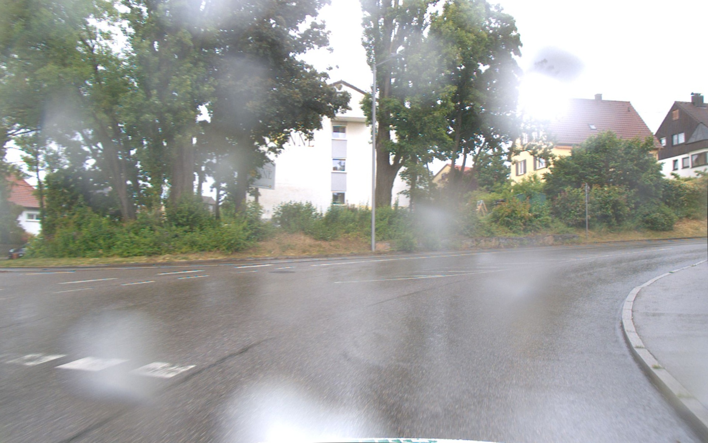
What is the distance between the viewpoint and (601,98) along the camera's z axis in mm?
61427

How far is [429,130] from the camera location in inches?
1162

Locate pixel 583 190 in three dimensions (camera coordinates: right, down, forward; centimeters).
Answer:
(1329, -153, 3531)

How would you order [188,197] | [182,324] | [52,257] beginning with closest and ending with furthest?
[182,324]
[188,197]
[52,257]

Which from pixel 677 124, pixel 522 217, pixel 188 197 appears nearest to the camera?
pixel 188 197

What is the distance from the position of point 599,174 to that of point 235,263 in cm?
2675

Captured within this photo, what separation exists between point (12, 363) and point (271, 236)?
19.0 metres

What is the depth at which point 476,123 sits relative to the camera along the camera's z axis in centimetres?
3716

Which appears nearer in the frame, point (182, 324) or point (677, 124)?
point (182, 324)

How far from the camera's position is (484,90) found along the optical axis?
125 feet

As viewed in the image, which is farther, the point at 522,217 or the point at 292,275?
the point at 522,217

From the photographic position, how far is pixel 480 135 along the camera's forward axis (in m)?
39.4

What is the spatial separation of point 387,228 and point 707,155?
153ft

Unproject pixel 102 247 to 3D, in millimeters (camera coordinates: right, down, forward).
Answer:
(-10061, 1109, 23251)

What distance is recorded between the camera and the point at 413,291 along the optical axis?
12.6m

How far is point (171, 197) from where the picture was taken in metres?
23.9

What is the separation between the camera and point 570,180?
36.8 m

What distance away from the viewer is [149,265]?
20.5 meters

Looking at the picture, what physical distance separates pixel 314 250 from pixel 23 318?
1624 centimetres

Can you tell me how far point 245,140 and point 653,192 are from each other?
81.6 ft

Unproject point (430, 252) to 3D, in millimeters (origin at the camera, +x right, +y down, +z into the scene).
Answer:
(3149, 1447, 26321)

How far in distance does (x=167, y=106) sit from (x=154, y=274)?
7809 millimetres

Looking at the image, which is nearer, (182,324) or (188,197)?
(182,324)
